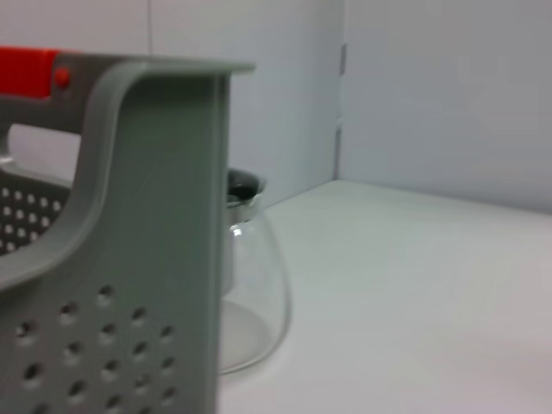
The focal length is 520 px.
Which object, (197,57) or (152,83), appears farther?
(197,57)

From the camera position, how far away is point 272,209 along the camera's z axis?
2.222 ft

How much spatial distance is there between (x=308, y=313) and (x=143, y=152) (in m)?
0.311

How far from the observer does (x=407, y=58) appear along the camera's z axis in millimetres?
756

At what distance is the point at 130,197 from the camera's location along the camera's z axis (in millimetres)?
128

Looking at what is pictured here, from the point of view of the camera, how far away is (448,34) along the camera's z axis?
2.377 ft

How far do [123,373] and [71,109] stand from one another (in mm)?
146

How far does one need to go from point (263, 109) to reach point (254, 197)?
1.102 feet

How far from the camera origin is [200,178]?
5.98 inches

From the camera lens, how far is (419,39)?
744 millimetres

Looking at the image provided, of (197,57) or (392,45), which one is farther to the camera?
(392,45)

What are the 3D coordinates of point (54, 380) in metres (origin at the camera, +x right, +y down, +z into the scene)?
(-0.048, 0.038, 0.118)

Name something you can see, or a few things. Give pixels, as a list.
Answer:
- glass teapot (249, 284)

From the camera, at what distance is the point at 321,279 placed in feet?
1.570

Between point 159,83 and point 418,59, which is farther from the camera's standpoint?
point 418,59

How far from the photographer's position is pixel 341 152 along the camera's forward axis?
83.2cm

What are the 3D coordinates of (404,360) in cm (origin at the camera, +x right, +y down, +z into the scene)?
(9.1, 10.2, 35.9)

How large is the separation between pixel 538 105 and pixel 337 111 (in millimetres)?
275
